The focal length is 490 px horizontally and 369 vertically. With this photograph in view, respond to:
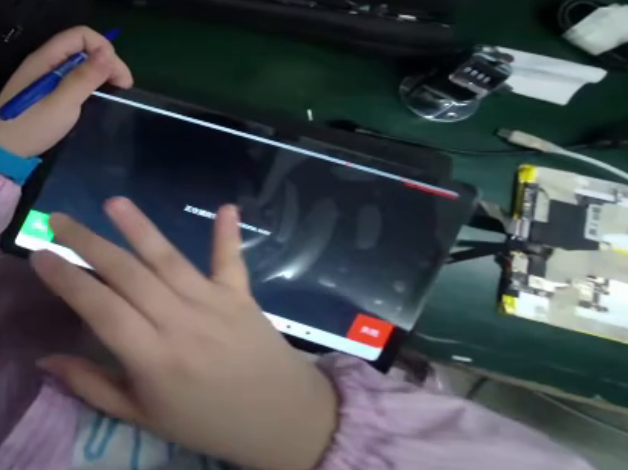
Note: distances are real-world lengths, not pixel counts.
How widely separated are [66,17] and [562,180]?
37.1 cm

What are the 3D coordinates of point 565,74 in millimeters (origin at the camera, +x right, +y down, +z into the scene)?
(168, -151, 408)

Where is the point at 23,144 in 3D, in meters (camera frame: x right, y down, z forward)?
(-0.157, -0.058, 0.244)

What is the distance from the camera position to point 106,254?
0.725 ft

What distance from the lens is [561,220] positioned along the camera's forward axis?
42.0cm

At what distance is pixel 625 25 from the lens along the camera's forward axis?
1.399ft

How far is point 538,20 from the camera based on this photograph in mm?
443

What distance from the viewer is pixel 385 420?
0.274 metres

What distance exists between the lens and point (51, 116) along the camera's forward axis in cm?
23.7

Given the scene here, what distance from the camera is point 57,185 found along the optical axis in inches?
10.84

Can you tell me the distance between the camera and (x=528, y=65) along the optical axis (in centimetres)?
40.6

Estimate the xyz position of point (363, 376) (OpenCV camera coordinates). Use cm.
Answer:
(1.5, 8.1, 28.2)

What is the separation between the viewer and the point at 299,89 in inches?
14.65
